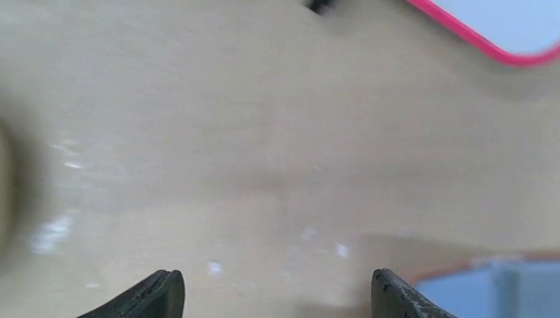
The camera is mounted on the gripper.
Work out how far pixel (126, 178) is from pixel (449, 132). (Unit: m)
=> about 0.179m
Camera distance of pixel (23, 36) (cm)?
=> about 24.5cm
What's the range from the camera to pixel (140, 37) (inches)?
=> about 9.8in
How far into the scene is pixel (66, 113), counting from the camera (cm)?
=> about 24.7cm
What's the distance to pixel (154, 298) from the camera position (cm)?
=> about 11.5cm
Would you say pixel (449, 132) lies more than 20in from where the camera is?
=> no
